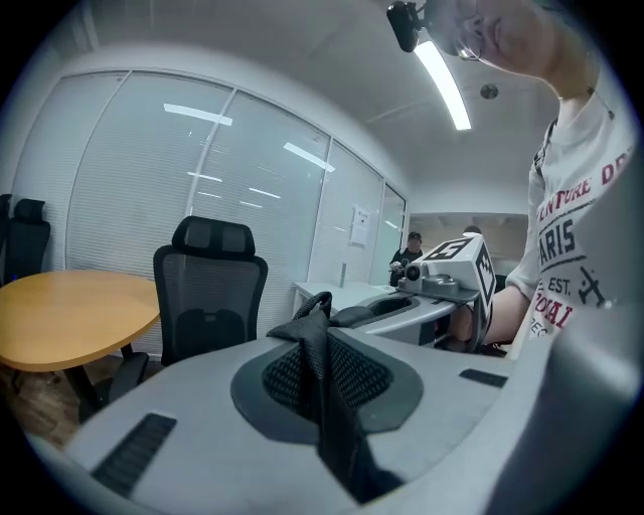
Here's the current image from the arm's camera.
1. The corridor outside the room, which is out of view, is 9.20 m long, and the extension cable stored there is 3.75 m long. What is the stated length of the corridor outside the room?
9.20 m
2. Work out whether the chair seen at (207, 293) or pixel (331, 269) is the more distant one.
pixel (331, 269)
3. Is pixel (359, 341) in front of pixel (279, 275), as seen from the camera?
yes
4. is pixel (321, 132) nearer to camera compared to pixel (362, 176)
yes
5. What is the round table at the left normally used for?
Placing items on, working or holding meetings
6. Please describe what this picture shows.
The picture shows a wide-angle view of an office with glass partitions, a round wooden-topped table, dark office chairs, a person in a white printed top close to the camera at the right, and black strap-like material lying across a pale device in the foreground.
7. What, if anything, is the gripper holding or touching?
A black, strap-like piece of material
